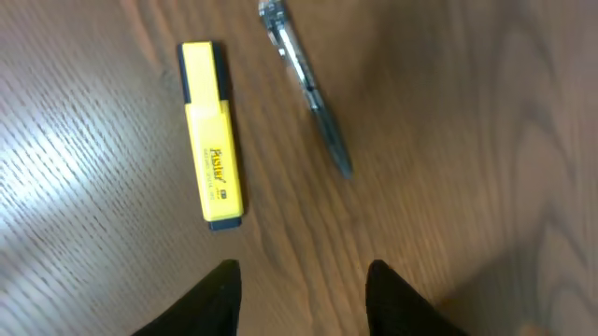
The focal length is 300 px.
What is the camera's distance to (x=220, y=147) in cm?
18.8

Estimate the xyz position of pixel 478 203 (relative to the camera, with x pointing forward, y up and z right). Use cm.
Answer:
(26.7, -3.1, 15.8)

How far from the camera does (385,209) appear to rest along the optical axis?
24.3 centimetres

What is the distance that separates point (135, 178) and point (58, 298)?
0.313 feet

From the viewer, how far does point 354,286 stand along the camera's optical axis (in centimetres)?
25.4

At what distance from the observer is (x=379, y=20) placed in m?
0.206

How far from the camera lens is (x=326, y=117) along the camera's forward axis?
0.211m

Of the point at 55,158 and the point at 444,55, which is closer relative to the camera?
the point at 55,158

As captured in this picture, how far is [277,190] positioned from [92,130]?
0.393 feet

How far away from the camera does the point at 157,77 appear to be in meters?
0.181

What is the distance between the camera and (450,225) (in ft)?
0.868

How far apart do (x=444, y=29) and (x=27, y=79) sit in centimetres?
26.6

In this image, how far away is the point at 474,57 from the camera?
232 millimetres

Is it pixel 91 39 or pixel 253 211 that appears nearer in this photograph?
pixel 91 39

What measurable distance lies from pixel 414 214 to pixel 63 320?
0.266 m

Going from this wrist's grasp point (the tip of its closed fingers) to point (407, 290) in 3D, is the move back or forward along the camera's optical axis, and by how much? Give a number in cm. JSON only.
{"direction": "back", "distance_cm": 2.3}

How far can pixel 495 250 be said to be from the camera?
11.28 inches

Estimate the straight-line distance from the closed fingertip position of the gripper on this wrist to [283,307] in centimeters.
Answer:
16.6

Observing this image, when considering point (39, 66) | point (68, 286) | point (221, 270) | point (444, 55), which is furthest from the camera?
point (444, 55)

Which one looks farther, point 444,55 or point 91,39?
point 444,55

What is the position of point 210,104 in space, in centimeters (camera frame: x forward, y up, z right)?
(18.0, 3.8, -5.4)

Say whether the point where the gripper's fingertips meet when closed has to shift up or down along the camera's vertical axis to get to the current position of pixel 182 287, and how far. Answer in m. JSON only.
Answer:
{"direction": "down", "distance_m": 0.052}

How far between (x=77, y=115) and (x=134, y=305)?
5.22 inches

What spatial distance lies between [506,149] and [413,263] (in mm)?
128

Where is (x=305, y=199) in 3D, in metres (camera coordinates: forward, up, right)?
(0.224, -0.023, 0.003)

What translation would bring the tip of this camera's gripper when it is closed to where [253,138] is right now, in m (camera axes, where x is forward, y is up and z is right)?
(0.109, 0.054, -0.031)

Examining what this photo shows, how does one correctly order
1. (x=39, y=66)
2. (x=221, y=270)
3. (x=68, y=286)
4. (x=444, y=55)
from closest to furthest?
(x=221, y=270), (x=39, y=66), (x=68, y=286), (x=444, y=55)
